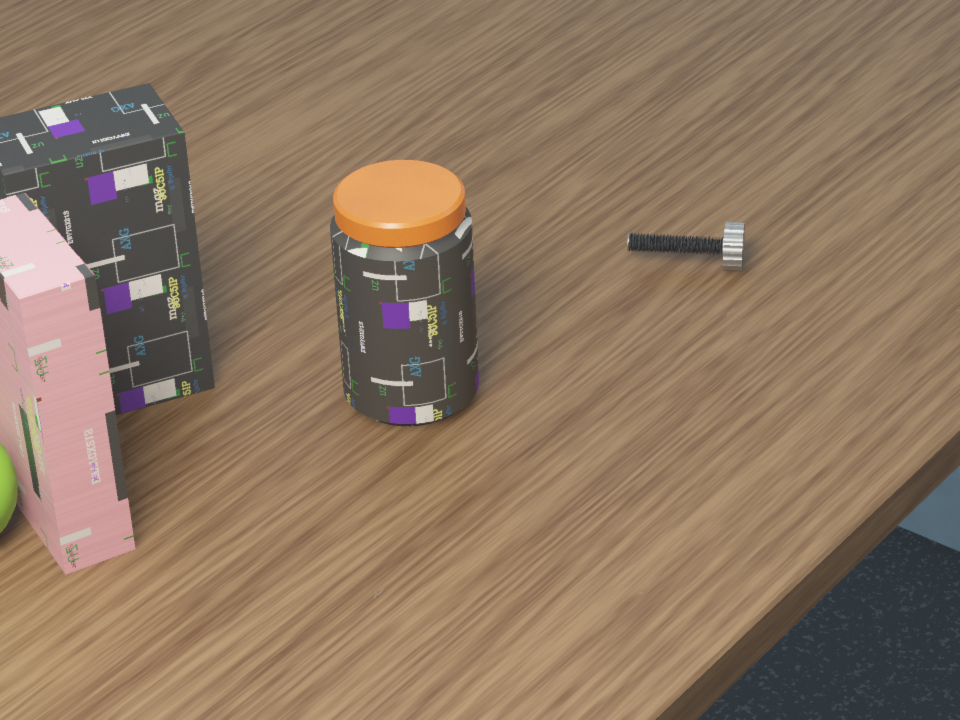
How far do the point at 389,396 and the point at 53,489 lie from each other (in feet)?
0.660

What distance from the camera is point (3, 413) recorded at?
1279mm

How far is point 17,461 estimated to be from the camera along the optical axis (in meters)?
1.285

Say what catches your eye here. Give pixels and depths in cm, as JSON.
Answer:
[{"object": "jar", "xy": [405, 292], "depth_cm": 130.9}, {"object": "box", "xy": [58, 394], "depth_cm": 121.2}]

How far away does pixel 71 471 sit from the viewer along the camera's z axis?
1239mm

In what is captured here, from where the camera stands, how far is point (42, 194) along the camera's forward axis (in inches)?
50.91

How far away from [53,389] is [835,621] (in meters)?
1.576

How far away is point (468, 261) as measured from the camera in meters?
1.327

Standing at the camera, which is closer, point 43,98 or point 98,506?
point 98,506

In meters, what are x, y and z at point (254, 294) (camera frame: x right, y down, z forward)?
(-0.134, -0.039, 1.481)

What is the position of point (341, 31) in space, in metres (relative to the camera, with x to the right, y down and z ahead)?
(-0.098, -0.231, 1.759)

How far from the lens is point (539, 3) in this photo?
1.784 meters

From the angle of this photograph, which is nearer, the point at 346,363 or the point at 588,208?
the point at 346,363

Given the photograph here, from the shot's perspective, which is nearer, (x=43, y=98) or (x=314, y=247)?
(x=314, y=247)

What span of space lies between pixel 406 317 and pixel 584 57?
0.451 m

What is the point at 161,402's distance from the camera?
1392mm

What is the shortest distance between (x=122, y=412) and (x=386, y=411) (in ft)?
0.493

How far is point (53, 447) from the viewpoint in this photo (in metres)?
1.226
